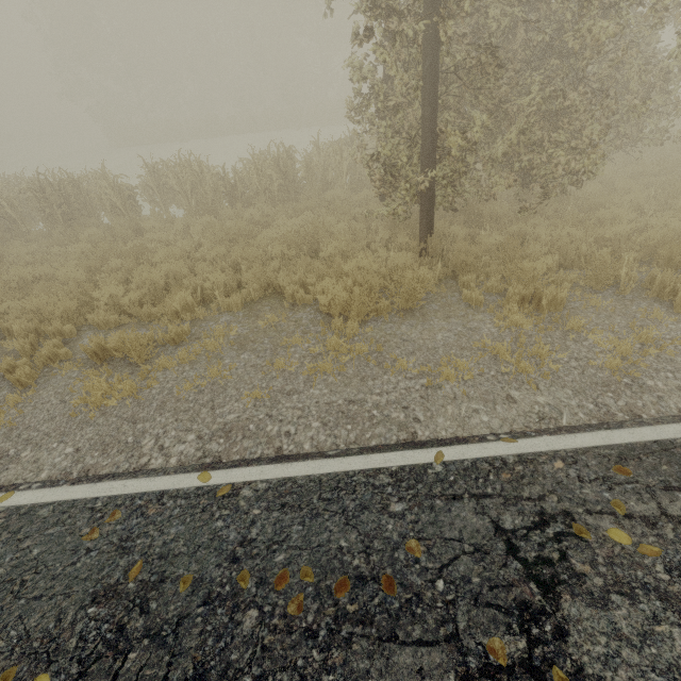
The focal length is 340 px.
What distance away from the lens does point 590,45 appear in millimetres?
5691

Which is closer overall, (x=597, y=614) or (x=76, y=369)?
(x=597, y=614)

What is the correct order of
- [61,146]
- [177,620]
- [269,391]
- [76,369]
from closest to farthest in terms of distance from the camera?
[177,620] → [269,391] → [76,369] → [61,146]

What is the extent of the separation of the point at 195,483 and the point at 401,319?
370 cm

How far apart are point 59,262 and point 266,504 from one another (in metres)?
9.81

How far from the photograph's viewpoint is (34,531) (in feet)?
10.5

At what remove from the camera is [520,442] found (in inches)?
134

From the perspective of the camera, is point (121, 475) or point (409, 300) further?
point (409, 300)

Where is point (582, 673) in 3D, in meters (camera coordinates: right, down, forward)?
(1.46, 2.01, 2.06)

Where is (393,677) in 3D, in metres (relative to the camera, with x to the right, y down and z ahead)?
(0.33, 2.11, 2.13)

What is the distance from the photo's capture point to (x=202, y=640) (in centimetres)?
239

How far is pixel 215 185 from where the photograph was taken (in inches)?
421

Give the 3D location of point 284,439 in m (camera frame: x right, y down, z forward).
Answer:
(-0.64, 1.14, 3.89)

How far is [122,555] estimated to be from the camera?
2914 millimetres

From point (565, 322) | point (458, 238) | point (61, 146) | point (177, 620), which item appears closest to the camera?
point (177, 620)

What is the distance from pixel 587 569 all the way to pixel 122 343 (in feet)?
20.6

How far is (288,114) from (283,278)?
30095 mm

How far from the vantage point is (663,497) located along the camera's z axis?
283cm

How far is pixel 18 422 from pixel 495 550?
592 centimetres

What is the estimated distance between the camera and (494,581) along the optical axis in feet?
8.13

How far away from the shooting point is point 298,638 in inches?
91.9

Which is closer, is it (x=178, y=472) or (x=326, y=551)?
(x=326, y=551)
